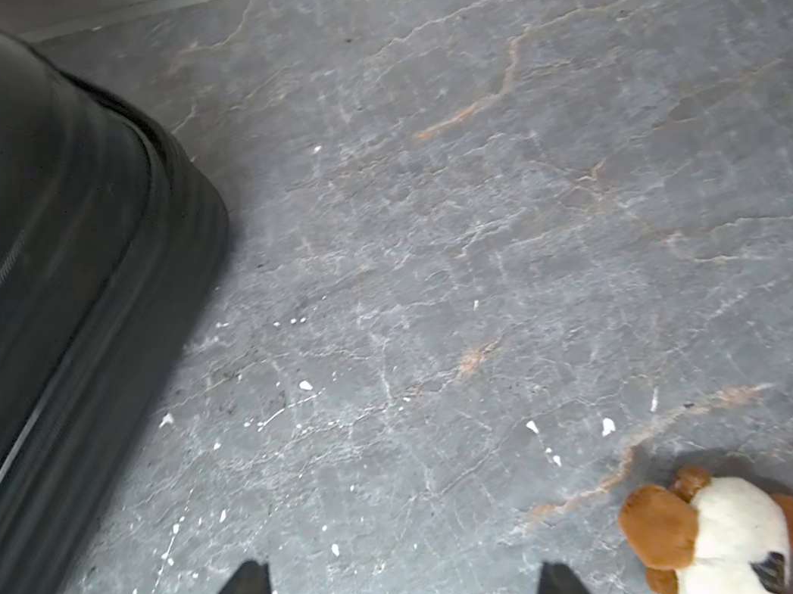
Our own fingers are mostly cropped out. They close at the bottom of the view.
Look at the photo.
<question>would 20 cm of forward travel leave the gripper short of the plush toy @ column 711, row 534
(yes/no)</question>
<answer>No.</answer>
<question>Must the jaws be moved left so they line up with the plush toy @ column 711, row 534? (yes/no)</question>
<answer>No.</answer>
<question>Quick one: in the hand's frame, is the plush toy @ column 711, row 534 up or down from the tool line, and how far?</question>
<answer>14.5 cm down.</answer>
